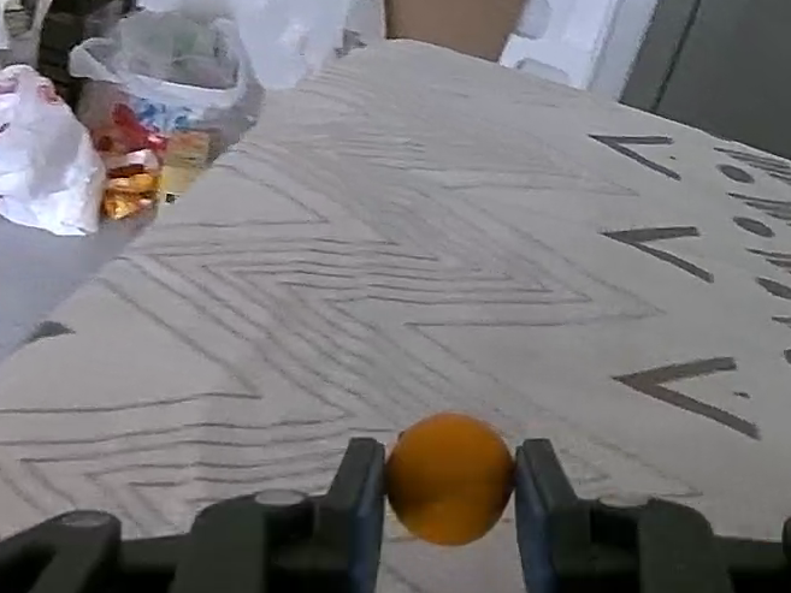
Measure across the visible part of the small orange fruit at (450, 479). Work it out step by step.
Actual size ≈ 2.2 cm
Opposite edges: (450, 414), (450, 545)
Size in the image = 545 - 414 = 131 px
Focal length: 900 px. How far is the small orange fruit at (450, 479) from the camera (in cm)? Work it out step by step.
Distance = focal length × actual size / size in the image = 900 × 2.2 / 131 = 15.1 cm
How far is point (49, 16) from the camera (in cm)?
153.9
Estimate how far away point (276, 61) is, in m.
1.49
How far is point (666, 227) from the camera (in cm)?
35.2
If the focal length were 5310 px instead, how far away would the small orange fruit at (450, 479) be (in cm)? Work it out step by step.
Distance = focal length × actual size / size in the image = 5310 × 2.2 / 131 = 89.2 cm
